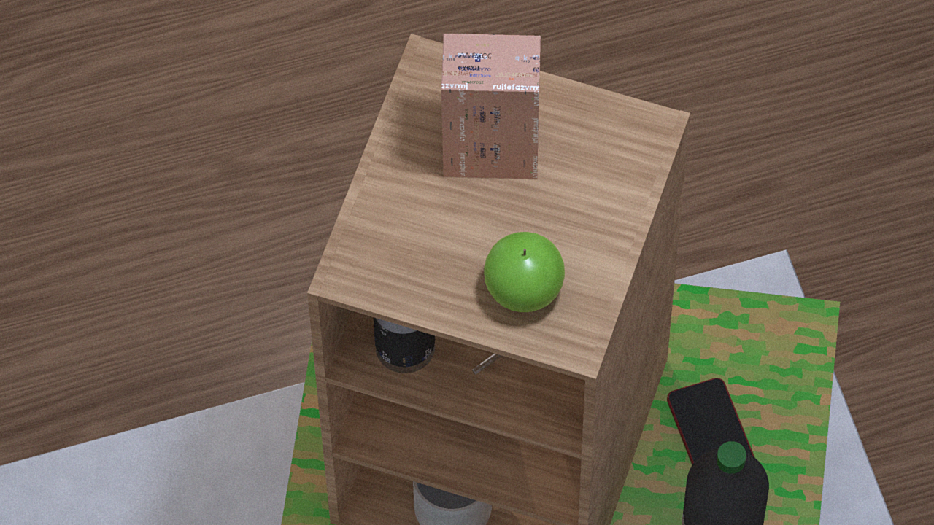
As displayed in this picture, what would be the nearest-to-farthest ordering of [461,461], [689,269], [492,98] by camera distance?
[492,98] → [461,461] → [689,269]

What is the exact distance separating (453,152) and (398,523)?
2.056 ft

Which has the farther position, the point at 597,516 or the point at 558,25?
the point at 558,25

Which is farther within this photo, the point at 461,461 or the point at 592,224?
the point at 461,461

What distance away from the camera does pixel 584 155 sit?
3709 mm

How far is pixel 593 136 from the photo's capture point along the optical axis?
3.719m

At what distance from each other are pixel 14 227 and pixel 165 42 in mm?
370

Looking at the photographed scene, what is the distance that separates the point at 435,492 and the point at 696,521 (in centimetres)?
35.8

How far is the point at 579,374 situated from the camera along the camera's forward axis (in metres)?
3.598

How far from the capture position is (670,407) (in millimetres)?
4201

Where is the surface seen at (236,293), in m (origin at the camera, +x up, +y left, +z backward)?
(-0.044, 0.327, -5.215)

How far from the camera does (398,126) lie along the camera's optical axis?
12.226 feet

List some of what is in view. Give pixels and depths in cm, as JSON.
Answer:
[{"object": "box", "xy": [490, 106], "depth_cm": 356.9}]

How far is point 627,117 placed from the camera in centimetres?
372.9

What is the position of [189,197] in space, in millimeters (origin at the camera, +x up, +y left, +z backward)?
(93, 399, -5287)

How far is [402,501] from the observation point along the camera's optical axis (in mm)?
4143

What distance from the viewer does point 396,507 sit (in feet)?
13.581
